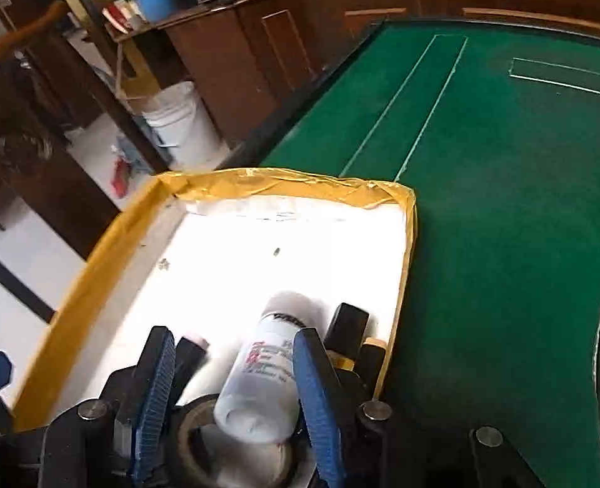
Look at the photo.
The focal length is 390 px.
1. Report the depth value at point <270, 49>. Tell me briefly.
Maybe 57.2 inches.
2. Distance from camera: which is greater, point <222, 238> or the white bottle near <268, 376>? Answer in a sentence.
Point <222, 238> is further.
3. What's the depth to the black tape roll near <217, 457>? Tell me briefly.
Around 5.7 inches.
4. Straight-line distance, the white bottle near <268, 376> to the black tape roll near <217, 457>? Answer in a sentence.
That's roughly 1.7 inches.
5. How far do you reckon point <222, 238> is from point <317, 223>? Answer in a sentence.
They're about 2.6 inches apart.
